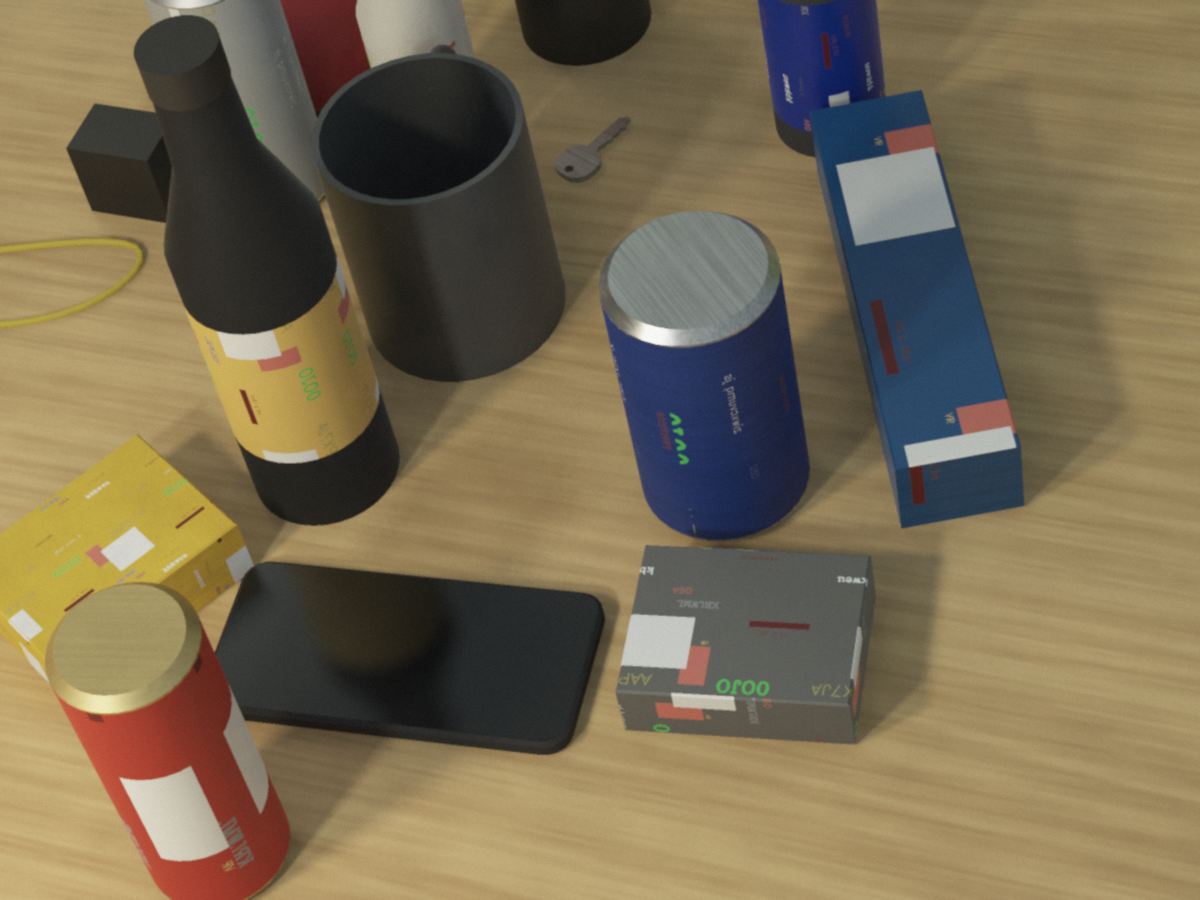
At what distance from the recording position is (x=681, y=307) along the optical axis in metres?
0.997

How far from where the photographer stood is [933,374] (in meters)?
1.071

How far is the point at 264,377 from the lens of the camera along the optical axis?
1.049m

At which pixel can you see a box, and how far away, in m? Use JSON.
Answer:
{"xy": [748, 644], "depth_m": 1.018}

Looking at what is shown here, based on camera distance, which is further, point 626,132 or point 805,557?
point 626,132

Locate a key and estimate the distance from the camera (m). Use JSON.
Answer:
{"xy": [588, 155], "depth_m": 1.224}

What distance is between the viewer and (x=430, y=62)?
1.129 meters

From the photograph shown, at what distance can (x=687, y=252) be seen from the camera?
1.014 meters

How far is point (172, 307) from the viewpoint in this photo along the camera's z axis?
3.964 ft

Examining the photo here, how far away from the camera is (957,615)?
41.11 inches

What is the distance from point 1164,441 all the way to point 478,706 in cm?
28.3

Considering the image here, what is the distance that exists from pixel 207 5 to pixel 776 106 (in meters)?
0.246

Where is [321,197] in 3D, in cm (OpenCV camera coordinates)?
(-12.2, -11.1, 123.1)

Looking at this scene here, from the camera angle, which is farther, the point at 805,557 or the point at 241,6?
the point at 241,6

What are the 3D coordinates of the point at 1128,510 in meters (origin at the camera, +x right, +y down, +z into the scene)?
(0.200, 0.023, 1.063)

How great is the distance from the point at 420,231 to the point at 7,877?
0.948ft

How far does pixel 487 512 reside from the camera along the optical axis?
3.640ft

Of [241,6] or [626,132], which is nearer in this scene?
[241,6]

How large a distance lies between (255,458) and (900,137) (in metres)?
0.295
